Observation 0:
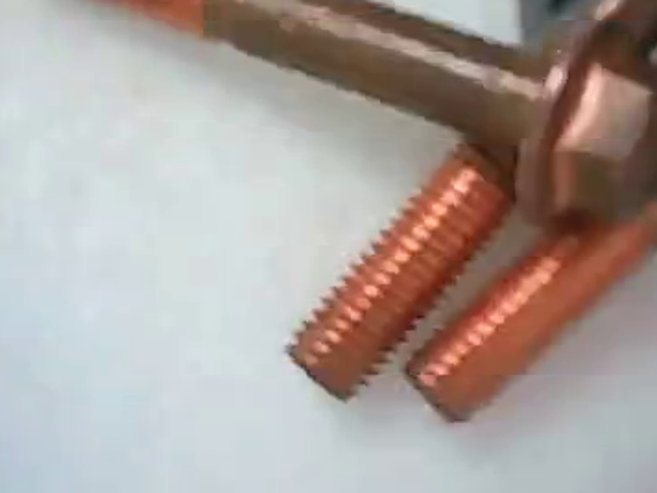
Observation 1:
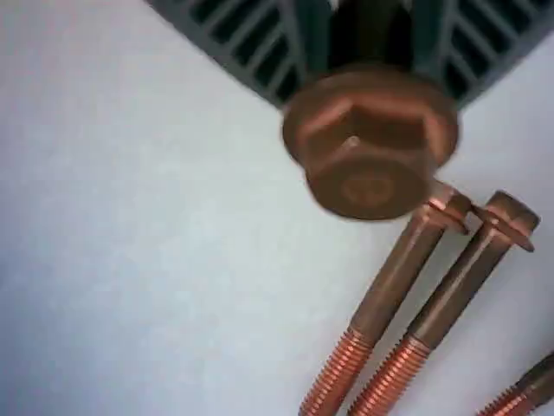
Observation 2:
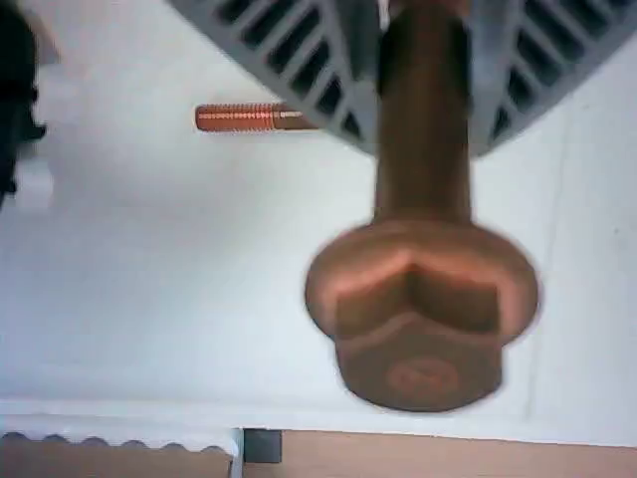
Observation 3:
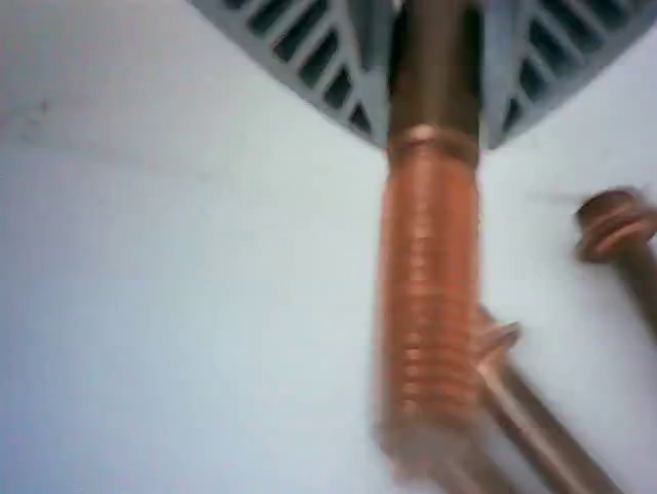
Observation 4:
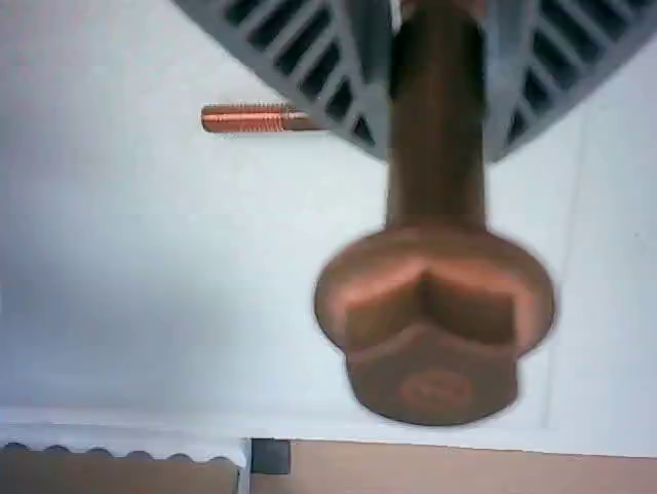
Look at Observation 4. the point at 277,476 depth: 267 mm
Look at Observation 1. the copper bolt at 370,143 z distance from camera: 73 mm
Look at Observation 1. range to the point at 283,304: 239 mm
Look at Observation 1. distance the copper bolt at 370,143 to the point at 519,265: 215 mm
